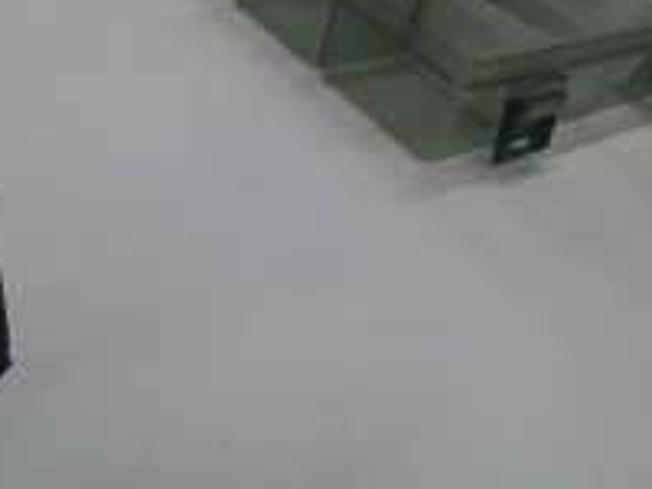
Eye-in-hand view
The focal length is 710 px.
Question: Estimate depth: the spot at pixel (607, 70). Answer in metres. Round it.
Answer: From the viewpoint of this photo, the spot at pixel (607, 70) is 0.28 m away.

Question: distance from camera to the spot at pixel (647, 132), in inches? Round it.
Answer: The distance from the camera to the spot at pixel (647, 132) is 12 in.

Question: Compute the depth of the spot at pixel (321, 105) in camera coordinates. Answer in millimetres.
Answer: The distance between the lens and the spot at pixel (321, 105) is 260 mm.

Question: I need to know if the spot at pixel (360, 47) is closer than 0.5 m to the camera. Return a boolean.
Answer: true

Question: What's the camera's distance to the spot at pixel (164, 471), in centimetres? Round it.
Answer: Measured from the camera, the spot at pixel (164, 471) is 14 cm away.

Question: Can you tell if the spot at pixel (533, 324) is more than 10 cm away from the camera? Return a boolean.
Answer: true

